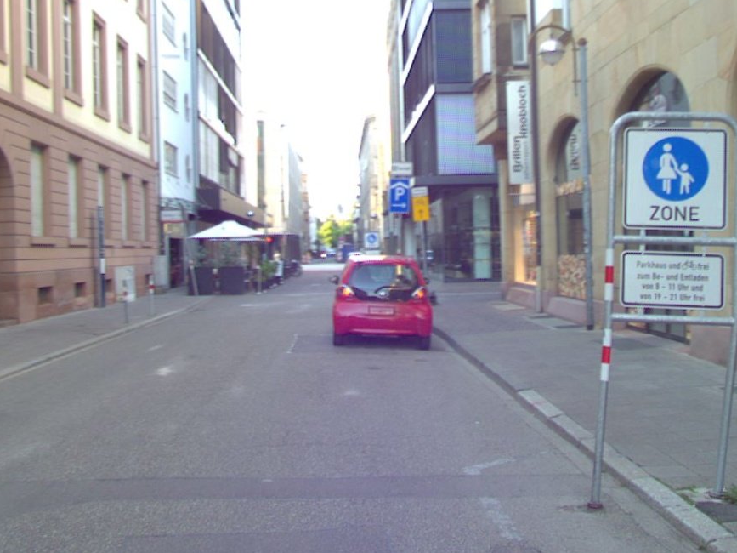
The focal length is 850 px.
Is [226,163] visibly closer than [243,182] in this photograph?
Yes

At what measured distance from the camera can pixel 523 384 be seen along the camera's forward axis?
9336 mm

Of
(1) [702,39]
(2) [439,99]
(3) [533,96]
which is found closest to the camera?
(1) [702,39]

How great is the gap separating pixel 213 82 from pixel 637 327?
3840 cm

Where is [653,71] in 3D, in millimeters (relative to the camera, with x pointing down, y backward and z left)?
(-2688, -11493, -3827)

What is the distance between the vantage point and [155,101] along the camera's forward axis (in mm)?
32625

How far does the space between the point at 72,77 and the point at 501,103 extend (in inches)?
473

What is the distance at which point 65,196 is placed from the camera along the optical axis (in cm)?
2171

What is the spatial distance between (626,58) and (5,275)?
43.7 ft

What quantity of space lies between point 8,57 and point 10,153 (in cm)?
205

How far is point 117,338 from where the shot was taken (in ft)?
55.4

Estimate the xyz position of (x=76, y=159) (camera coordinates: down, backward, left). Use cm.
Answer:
(-310, -2271, 795)

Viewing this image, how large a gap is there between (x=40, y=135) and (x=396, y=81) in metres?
40.1

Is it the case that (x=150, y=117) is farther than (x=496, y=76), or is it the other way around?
(x=150, y=117)

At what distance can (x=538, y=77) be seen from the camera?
17547mm

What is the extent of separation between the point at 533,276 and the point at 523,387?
37.0 feet

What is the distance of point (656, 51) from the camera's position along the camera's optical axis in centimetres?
1115

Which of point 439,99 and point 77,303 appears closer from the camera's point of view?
point 77,303

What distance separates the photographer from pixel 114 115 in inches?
1052

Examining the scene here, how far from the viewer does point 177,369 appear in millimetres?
11218

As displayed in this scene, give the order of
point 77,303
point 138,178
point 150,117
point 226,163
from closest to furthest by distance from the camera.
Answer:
point 77,303, point 138,178, point 150,117, point 226,163

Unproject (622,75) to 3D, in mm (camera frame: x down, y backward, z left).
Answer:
(-2879, -12516, -3730)

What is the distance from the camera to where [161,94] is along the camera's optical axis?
3415cm
